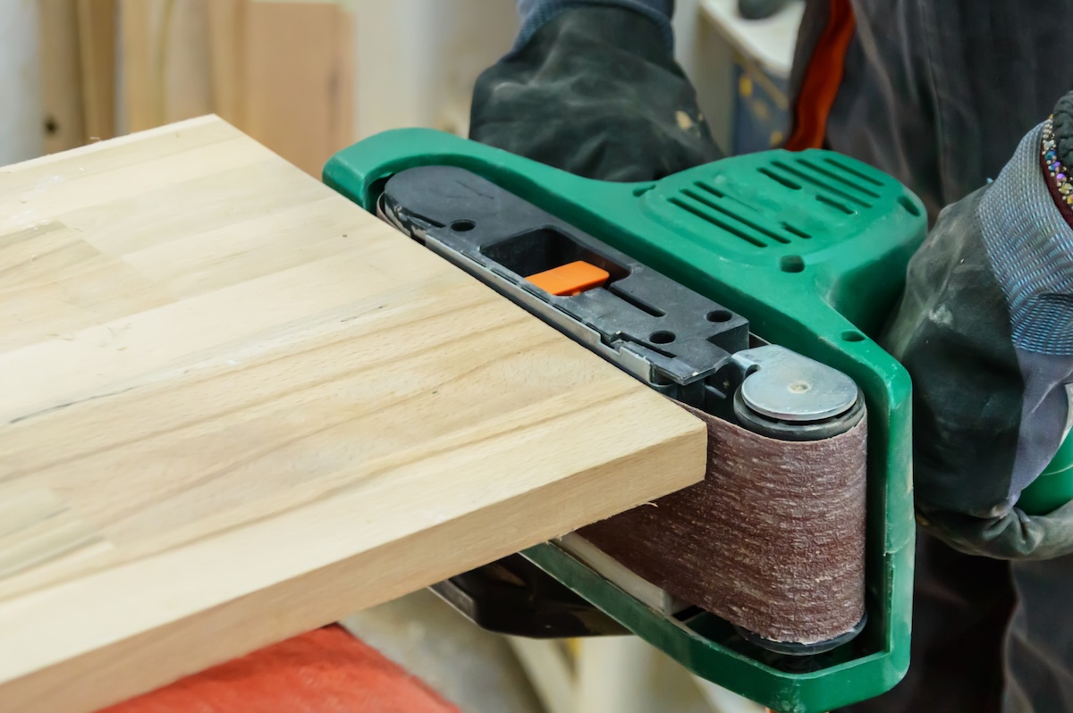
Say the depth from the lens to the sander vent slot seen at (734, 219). 0.761 metres
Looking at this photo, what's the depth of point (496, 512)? 0.568 metres
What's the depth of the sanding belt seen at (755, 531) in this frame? 0.640 metres
